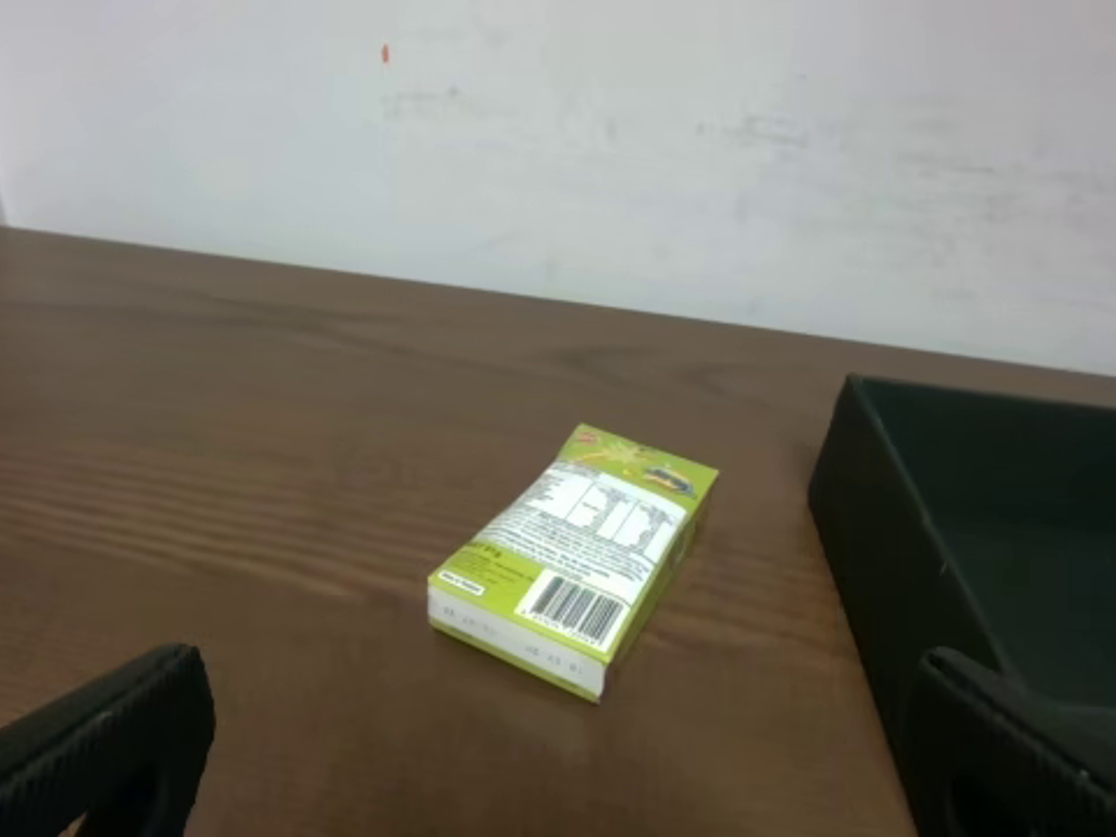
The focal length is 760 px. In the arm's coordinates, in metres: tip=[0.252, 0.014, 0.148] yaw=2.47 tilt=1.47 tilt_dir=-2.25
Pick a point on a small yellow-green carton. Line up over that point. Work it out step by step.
Small yellow-green carton: at (542, 594)
Going straight down, the gripper lands: below the picture
Error right in the picture ≈ 0.011 m
Error up in the picture ≈ 0.149 m
Picture right, in the arm's axes = (cos(yaw), sin(yaw)) = (cos(2.47), sin(2.47)) = (-0.783, 0.622)
Picture up, in the arm's axes = (-sin(yaw), cos(yaw)) = (-0.622, -0.783)
Move = error right * picture right + error up * picture up = 0.011 * (-0.783, 0.622) + 0.149 * (-0.622, -0.783) = (-0.101, -0.110) m
Goal = tip + move = (0.252, 0.014) + (-0.101, -0.110) = (0.151, -0.096) m
Distance to move = sqrt((-0.101)^2 + (-0.110)^2) = 0.149 m
Already lined up (within 0.02 m)? 0.149 >= 0.02, so no
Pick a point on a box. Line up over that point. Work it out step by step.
Box: at (1054, 535)
Going straight down, the gripper lands: below the picture
Error right in the picture ≈ 0.290 m
Error up in the picture ≈ 0.249 m
Picture right, in the arm's axes = (cos(yaw), sin(yaw)) = (cos(2.47), sin(2.47)) = (-0.783, 0.622)
Picture up, in the arm's axes = (-sin(yaw), cos(yaw)) = (-0.622, -0.783)
Move = error right * picture right + error up * picture up = 0.290 * (-0.783, 0.622) + 0.249 * (-0.622, -0.783) = (-0.382, -0.015) m
Goal = tip + move = (0.252, 0.014) + (-0.382, -0.015) = (-0.130, -0.001) m
Distance to move = sqrt((-0.382)^2 + (-0.015)^2) = 0.382 m
Already lined up (within 0.02 m)? 0.382 >= 0.02, so no
